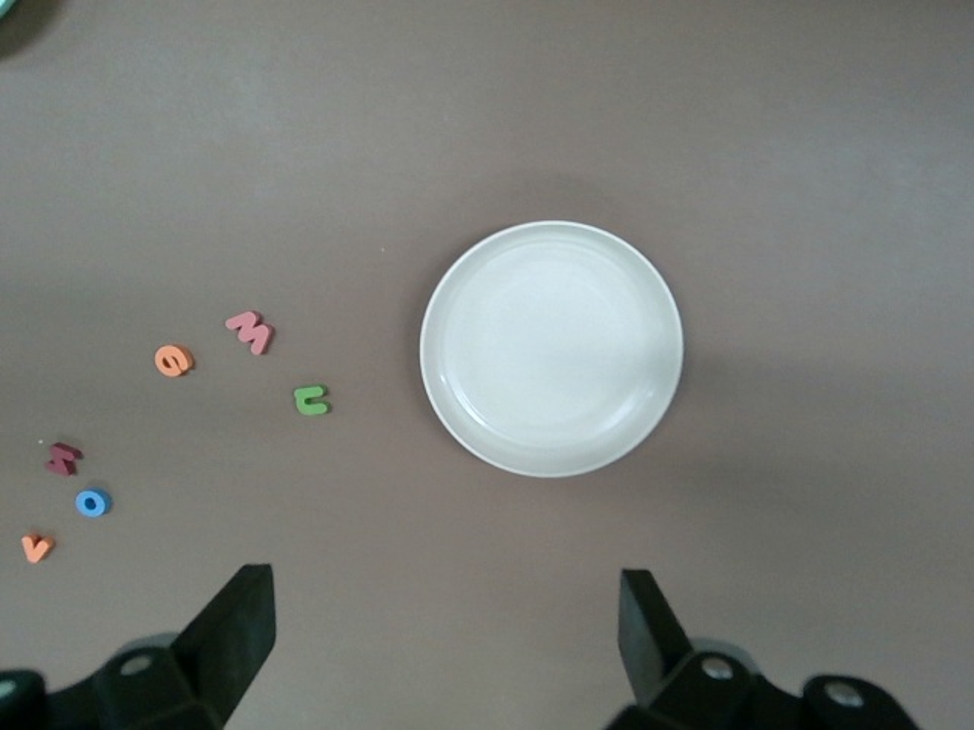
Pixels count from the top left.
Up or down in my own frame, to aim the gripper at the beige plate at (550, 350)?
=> up
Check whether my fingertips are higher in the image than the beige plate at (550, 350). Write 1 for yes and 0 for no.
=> 0
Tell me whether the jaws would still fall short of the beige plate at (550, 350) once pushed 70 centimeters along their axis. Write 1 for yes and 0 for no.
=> 0
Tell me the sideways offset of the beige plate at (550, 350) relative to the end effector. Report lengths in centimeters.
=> right 6.1
